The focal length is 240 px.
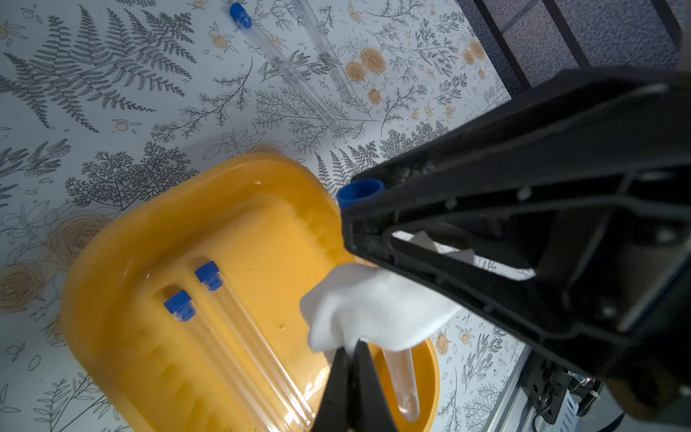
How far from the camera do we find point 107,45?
21.1cm

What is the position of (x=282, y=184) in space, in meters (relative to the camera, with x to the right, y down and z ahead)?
(-0.057, -0.025, 0.210)

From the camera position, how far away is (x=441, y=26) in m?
0.43

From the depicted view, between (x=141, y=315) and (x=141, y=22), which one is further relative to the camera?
(x=141, y=22)

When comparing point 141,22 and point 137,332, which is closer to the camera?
point 137,332

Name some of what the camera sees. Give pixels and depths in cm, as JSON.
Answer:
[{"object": "white cloth", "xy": [374, 303], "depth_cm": 9.2}]

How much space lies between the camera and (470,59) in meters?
0.45

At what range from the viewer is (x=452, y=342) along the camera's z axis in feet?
0.96

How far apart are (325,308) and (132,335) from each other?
0.501 ft

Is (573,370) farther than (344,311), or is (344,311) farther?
(344,311)

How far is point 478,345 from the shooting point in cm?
30.9

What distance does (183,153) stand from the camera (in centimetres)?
21.7

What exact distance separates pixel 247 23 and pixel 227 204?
7.63 inches

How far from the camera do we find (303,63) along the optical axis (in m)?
0.29

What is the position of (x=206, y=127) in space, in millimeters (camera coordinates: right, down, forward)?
(-135, -77, 230)

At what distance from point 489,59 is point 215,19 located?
0.48 metres

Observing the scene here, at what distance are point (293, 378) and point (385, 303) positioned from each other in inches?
6.58

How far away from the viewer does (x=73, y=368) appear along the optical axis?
0.16 metres
